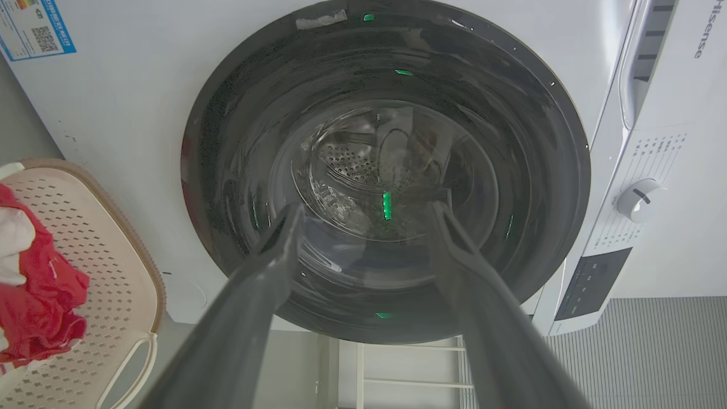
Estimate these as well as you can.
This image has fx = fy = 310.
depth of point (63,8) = 335 mm
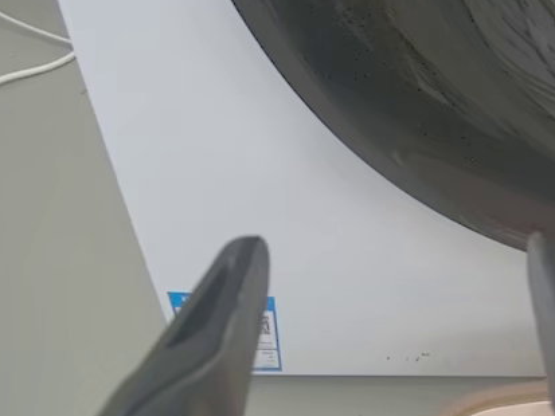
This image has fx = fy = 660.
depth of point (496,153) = 289 mm
